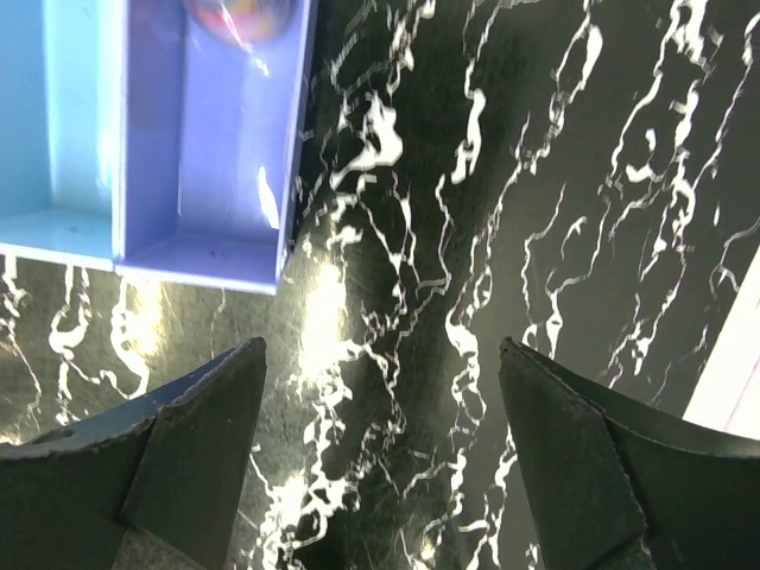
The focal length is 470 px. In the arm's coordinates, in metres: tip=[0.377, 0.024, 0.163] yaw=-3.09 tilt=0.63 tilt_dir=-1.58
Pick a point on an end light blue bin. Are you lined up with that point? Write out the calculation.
End light blue bin: pixel (62, 54)
Where the gripper would land if it went straight down: (372, 262)
Gap right in the picture ~ -0.167 m
Gap up in the picture ~ 0.121 m
Picture right, in the arm's axes = (cos(yaw), sin(yaw)) = (cos(-3.09), sin(-3.09)) = (-0.999, -0.052)
Picture up, in the arm's axes = (-sin(yaw), cos(yaw)) = (0.052, -0.999)
Move = gap right * picture right + gap up * picture up = -0.167 * (-0.999, -0.052) + 0.121 * (0.052, -0.999) = (0.173, -0.112) m
New position = tip + move = (0.377, 0.024) + (0.173, -0.112) = (0.550, -0.088) m
Length of the move = sqrt(0.173**2 + (-0.112)**2) = 0.206 m
Lined up (within 0.02 m)? 0.206 >= 0.02, so no
